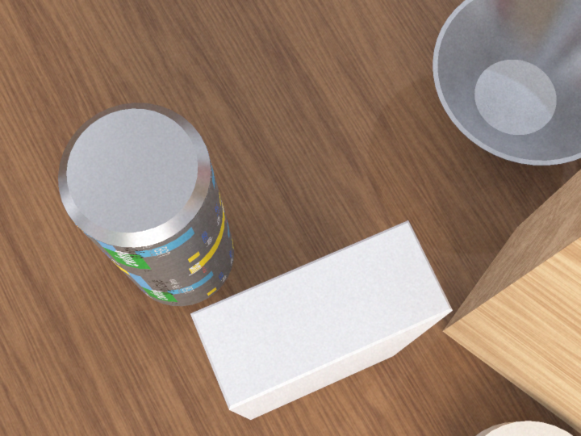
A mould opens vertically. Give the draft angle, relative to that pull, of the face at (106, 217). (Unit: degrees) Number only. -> 90
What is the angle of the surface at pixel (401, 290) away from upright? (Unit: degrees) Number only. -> 90
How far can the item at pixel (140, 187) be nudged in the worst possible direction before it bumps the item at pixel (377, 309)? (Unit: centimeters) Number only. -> 3.0
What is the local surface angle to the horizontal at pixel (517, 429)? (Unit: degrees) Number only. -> 0
